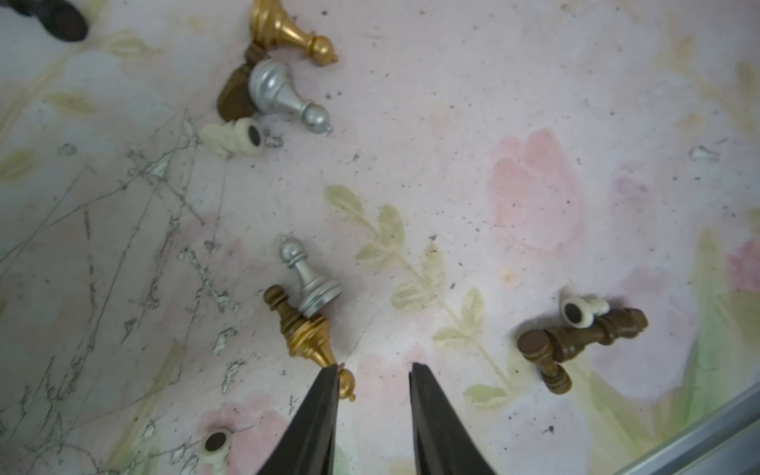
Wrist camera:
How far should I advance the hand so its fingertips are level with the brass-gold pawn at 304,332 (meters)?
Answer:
0.034
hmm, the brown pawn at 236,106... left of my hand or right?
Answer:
left
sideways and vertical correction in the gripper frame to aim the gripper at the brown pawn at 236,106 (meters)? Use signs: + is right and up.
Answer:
-0.070, 0.080
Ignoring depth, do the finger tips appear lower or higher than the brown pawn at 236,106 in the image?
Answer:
lower
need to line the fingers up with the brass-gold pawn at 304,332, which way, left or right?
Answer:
left
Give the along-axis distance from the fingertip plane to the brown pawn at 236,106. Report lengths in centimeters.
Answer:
8.4
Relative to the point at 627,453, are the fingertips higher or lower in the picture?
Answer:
higher
